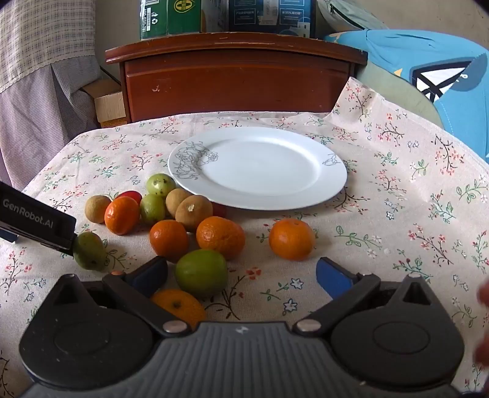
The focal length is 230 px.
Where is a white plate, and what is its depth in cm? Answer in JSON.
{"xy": [243, 167], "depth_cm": 25.9}
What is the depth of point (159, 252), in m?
0.15
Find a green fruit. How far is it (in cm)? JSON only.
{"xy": [201, 272], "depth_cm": 12.5}
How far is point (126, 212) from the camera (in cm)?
16.8
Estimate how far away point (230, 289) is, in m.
0.14
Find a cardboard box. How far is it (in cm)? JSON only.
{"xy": [281, 17], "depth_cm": 44.3}
